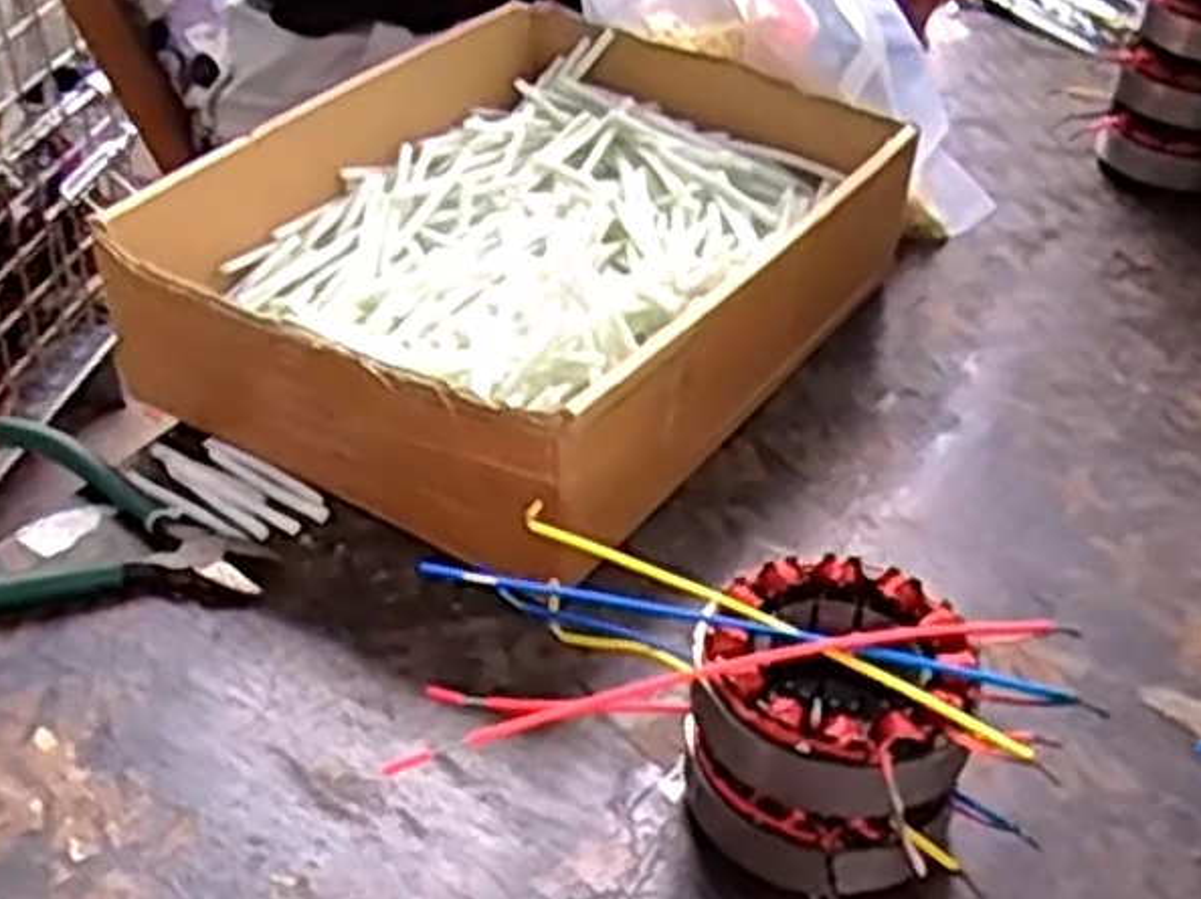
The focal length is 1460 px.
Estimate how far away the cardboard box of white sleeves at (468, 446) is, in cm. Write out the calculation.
Edge pixels: (106, 209), (737, 432)
Real size ≈ 31.2 cm
Apparent size = sqrt((737 - 106)^2 + (432 - 209)^2) = 669 px
Distance from the camera = focal length * real size / apparent size = 1460 * 31.2 / 669 = 68.1 cm
